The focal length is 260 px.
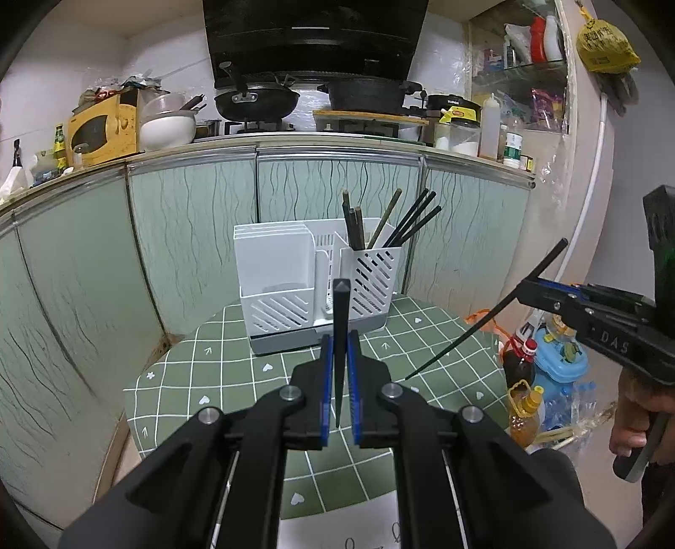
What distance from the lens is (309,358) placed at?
38.9cm

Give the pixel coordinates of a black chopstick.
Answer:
(340, 338)

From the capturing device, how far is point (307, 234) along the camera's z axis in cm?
34.2

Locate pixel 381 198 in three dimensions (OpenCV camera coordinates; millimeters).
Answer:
(123, -225, 689)

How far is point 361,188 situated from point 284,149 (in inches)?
9.13

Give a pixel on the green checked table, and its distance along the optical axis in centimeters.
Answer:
(203, 380), 32.4 centimeters

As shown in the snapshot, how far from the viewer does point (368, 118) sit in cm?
75.3

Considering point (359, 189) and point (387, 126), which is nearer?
point (359, 189)

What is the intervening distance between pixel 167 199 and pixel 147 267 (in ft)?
0.88

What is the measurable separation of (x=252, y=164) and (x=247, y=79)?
69.2 cm

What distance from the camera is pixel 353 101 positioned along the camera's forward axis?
746 millimetres

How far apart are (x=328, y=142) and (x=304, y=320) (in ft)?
1.55

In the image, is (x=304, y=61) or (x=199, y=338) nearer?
(x=199, y=338)

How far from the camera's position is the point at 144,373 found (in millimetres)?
306

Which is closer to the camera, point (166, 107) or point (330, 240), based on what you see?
point (330, 240)

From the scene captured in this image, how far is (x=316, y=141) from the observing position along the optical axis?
0.60 m

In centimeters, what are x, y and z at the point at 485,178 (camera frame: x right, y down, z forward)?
(45.2, -31.1, 65.4)

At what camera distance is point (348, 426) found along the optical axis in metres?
0.29

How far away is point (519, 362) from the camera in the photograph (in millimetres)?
597
